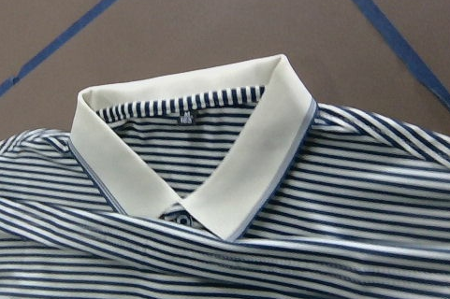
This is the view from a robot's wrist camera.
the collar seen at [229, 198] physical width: 16.2 centimetres
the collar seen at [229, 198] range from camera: 29.9 centimetres
